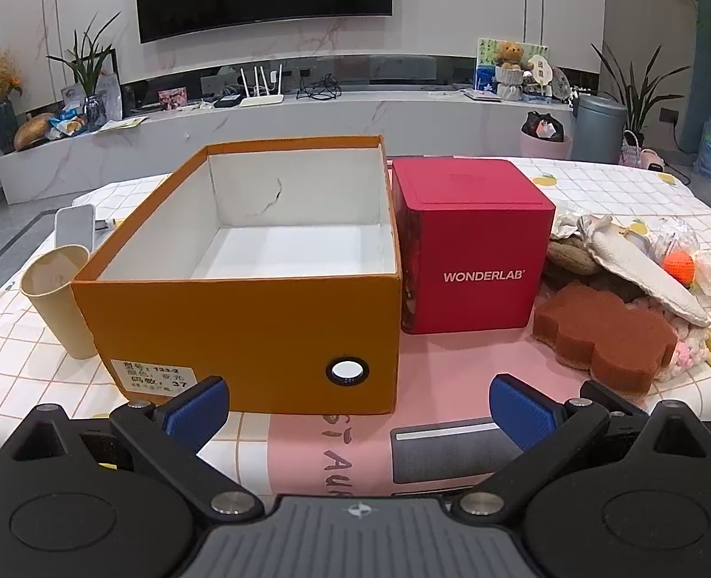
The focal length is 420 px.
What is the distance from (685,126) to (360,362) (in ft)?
9.65

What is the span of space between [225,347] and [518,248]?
9.12 inches

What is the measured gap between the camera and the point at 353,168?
48.7cm

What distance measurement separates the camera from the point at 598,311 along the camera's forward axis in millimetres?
331

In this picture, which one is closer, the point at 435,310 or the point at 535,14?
the point at 435,310

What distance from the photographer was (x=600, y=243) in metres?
0.35

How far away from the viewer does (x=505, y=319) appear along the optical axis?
0.37m

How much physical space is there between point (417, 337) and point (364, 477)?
142mm

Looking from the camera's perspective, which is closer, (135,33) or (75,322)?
(75,322)

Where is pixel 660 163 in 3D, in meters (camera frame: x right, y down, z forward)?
(1.315, -0.534, 1.427)

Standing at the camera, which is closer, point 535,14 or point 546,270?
point 546,270

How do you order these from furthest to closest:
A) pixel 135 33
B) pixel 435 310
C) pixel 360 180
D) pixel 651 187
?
pixel 135 33
pixel 651 187
pixel 360 180
pixel 435 310

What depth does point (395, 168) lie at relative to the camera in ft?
1.28

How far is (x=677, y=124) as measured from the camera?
78.31 inches

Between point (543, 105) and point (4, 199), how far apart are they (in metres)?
3.09

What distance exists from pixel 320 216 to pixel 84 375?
13.02 inches

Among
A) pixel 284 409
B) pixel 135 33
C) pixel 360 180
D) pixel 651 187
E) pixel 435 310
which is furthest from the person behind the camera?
pixel 135 33

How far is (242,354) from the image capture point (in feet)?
0.91

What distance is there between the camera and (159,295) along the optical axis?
25.0 cm

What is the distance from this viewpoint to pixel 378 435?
11.68 inches

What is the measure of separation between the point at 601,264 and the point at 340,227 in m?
0.31

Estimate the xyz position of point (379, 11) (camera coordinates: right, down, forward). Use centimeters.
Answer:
(10.5, -123.8, 160.7)

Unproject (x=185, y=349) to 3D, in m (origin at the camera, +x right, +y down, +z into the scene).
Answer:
(-0.118, 0.042, 0.278)
